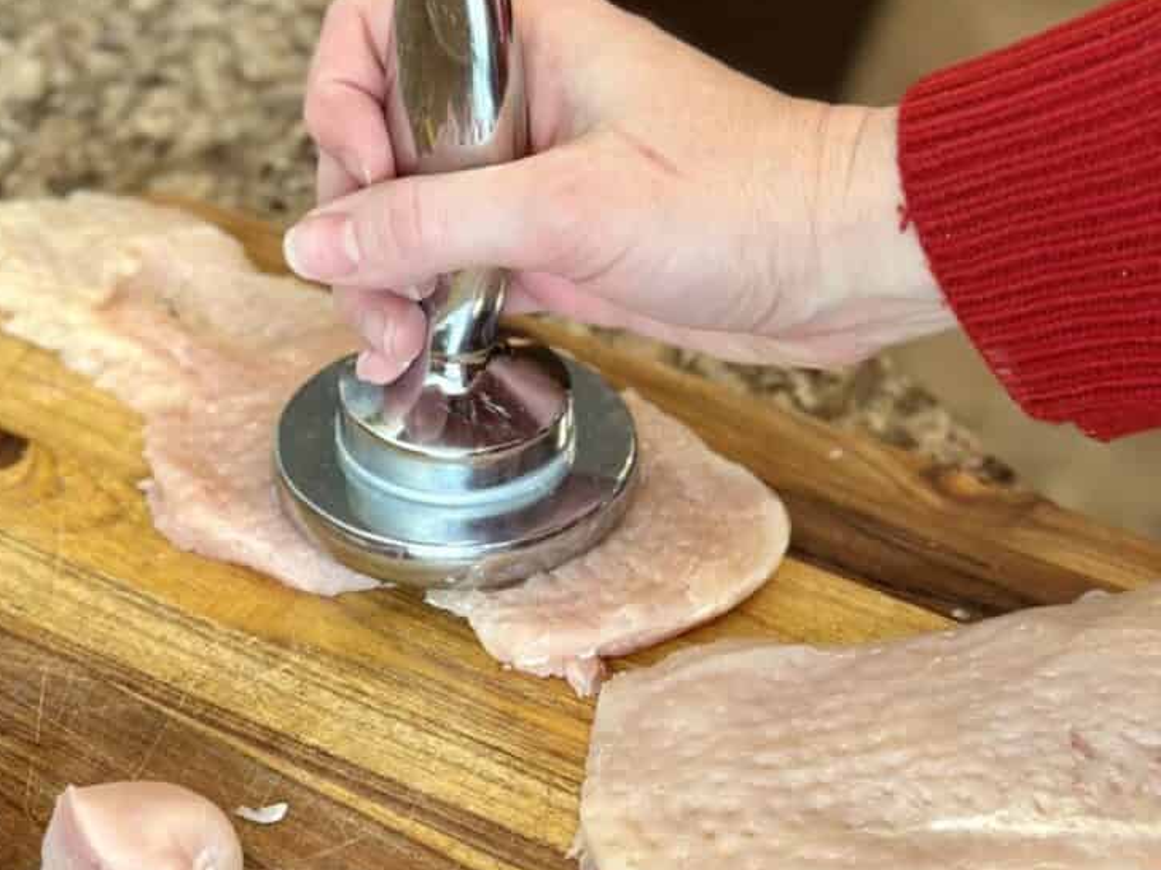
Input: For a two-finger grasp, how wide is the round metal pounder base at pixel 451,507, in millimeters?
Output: 75 mm wide.
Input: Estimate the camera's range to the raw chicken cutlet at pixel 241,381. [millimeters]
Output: It's about 686 mm away.
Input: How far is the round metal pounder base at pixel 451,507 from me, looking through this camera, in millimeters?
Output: 636 mm, roughly.
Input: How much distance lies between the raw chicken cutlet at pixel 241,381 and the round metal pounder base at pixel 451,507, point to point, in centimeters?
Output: Close to 7.6 cm.
